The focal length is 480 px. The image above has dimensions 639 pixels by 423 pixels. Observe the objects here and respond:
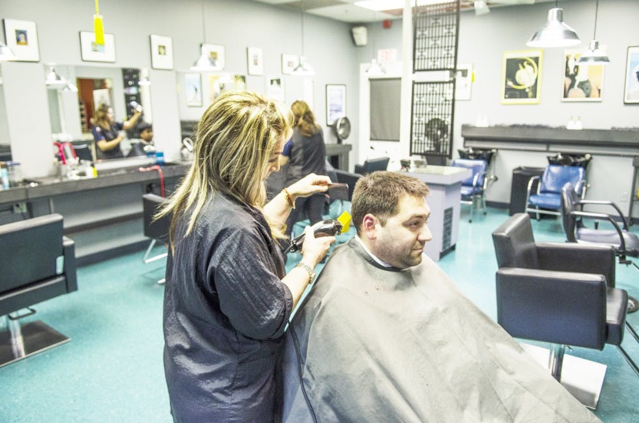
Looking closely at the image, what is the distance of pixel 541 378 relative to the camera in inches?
58.8

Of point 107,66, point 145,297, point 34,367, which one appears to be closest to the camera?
point 34,367

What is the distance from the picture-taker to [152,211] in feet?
11.7

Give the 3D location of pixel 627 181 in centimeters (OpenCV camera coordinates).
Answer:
(349, -34, 547)

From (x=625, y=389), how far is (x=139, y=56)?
4.48 m

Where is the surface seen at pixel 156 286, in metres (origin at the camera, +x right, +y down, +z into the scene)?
(-1.25, 0.57, 3.70)

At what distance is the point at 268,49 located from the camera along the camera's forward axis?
5875 millimetres

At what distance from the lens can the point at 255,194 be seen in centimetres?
112

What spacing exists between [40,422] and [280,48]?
16.4 feet

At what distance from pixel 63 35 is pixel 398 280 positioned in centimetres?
376

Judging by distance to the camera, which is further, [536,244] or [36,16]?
[36,16]

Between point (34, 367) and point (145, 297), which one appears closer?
point (34, 367)

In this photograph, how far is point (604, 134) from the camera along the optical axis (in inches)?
210

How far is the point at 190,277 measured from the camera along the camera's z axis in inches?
42.1

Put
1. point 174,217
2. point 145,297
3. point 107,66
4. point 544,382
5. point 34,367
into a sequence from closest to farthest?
point 174,217 → point 544,382 → point 34,367 → point 145,297 → point 107,66

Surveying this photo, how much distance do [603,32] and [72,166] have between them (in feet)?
18.6

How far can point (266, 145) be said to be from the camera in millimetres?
1096

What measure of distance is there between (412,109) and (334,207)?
1.60 m

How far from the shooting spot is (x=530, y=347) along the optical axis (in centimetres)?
265

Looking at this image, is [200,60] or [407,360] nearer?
[407,360]

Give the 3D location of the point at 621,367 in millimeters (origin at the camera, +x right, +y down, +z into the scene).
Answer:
(1575, 810, 2504)

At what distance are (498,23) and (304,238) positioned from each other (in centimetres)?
573

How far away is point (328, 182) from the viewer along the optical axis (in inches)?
60.9
